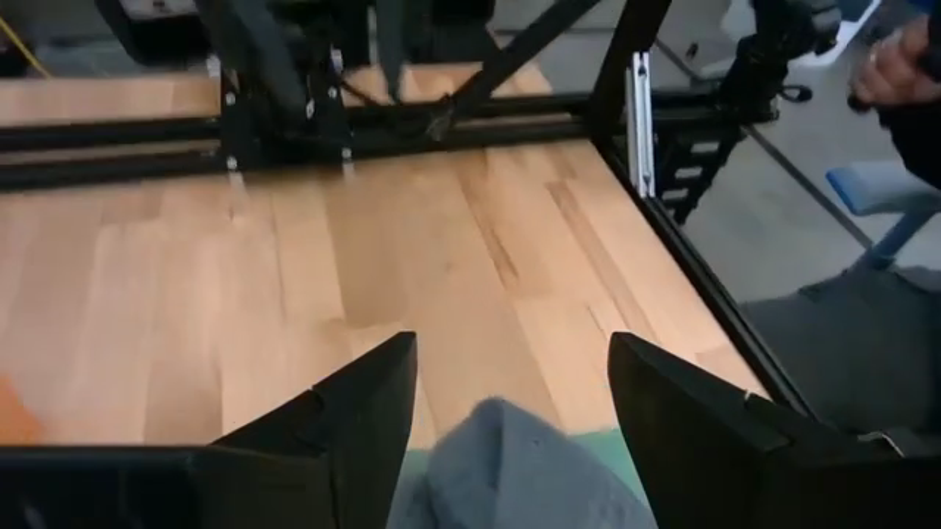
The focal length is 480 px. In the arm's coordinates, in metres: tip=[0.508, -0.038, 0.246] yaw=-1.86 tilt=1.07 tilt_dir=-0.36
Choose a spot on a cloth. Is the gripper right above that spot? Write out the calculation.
Cloth: pixel (510, 478)
Going straight down, the gripper lands: below the picture
Error right in the picture ≈ 0.016 m
Error up in the picture ≈ 0.004 m
Picture right, in the arm's axes = (cos(yaw), sin(yaw)) = (cos(-1.86), sin(-1.86)) = (-0.285, -0.958)
Picture up, in the arm's axes = (-sin(yaw), cos(yaw)) = (0.958, -0.285)
Move = error right × picture right + error up × picture up = 0.016 × (-0.285, -0.958) + 0.004 × (0.958, -0.285) = (-0.001, -0.016) m
New position = tip + move = (0.508, -0.038) + (-0.001, -0.016) = (0.507, -0.054) m
Length of the move = √((-0.001)² + (-0.016)²) = 0.016 m
Lined up (within 0.02 m)? 0.016 < 0.02, so yes
